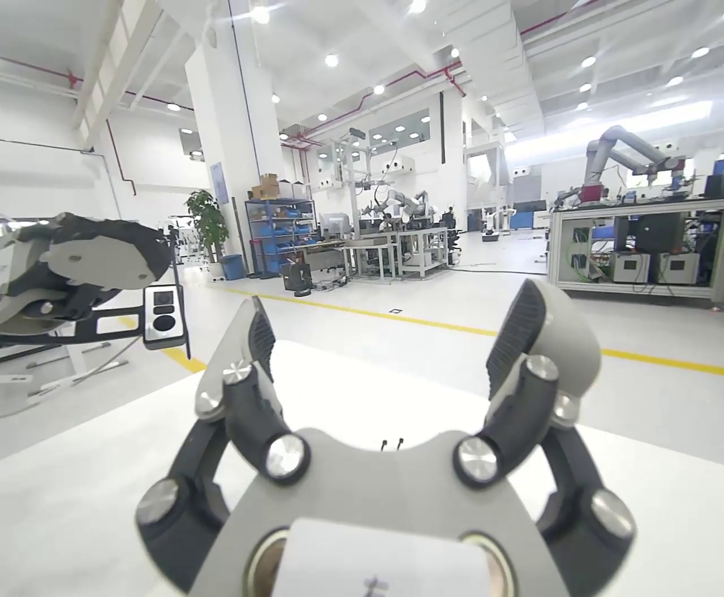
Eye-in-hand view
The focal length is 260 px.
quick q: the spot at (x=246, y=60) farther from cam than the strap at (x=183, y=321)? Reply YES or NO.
YES.
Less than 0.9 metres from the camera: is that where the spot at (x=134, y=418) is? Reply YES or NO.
YES.
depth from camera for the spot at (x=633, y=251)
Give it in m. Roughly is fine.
2.42 metres.
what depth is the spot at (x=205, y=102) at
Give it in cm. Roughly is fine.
429 centimetres.
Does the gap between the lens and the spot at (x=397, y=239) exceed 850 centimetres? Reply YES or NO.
NO.
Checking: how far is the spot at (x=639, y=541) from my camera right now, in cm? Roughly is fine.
21 centimetres.
